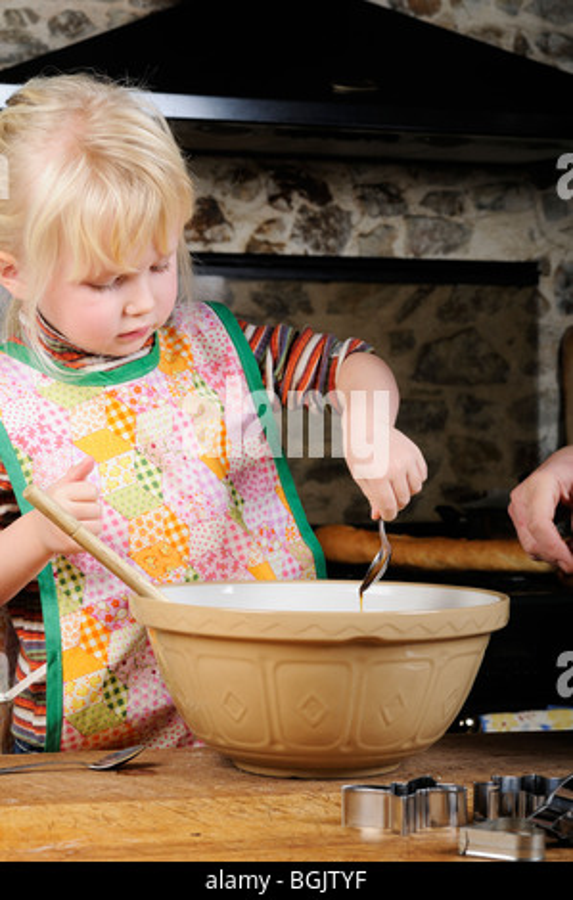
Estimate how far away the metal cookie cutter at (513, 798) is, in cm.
78.4
